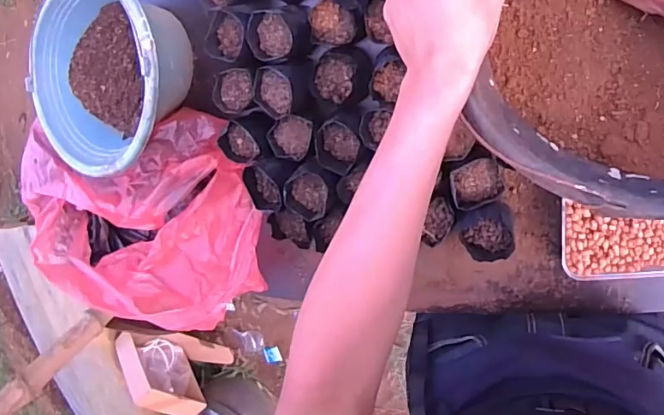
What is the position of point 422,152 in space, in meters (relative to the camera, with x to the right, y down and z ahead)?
(0.061, -0.037, 0.350)

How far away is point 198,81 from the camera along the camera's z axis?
2.381ft

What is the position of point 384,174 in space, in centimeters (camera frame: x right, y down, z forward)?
(3.5, -2.2, 34.9)

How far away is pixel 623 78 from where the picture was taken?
1.384ft

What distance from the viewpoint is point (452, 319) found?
0.682 m

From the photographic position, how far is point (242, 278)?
0.705m

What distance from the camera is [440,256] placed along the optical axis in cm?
67.9

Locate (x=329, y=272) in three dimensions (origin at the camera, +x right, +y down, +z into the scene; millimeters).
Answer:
(-3, 43, 351)

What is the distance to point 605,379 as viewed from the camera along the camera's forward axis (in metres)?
0.476

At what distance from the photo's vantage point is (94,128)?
72.7 centimetres

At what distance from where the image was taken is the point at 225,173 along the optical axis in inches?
28.24

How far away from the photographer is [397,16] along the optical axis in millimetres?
369

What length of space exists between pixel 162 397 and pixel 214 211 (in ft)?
3.604
